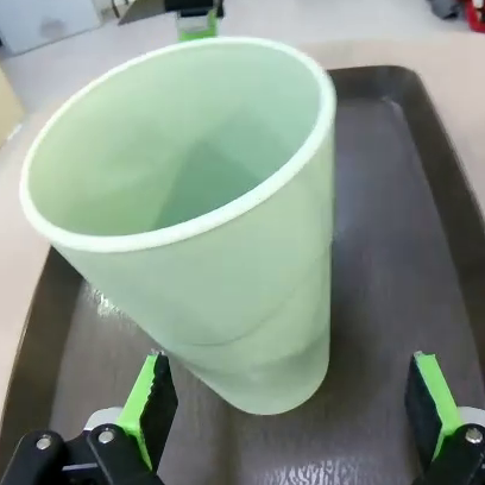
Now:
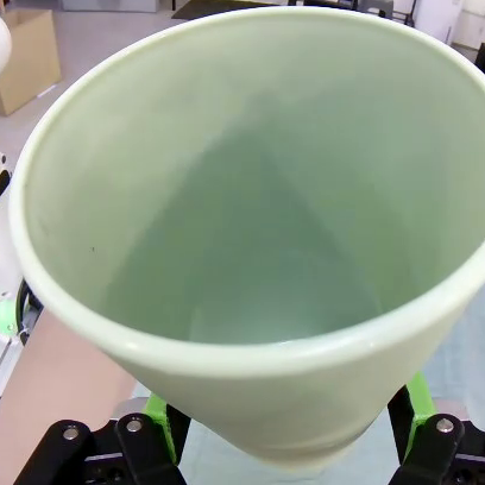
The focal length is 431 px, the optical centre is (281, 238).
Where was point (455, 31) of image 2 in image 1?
out of view
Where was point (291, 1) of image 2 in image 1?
out of view
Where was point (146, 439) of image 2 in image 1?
on the gripper
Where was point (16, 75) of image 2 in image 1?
out of view
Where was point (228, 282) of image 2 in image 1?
out of view
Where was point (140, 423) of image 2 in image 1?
on the gripper
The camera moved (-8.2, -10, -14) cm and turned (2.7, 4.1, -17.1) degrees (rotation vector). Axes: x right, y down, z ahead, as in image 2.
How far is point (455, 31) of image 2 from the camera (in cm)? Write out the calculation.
In image 1: out of view, so can't triangulate
Estimated depth ≈ 323.9 cm
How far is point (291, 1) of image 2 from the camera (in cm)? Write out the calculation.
In image 1: out of view, so can't triangulate
Estimated depth ≈ 322.1 cm
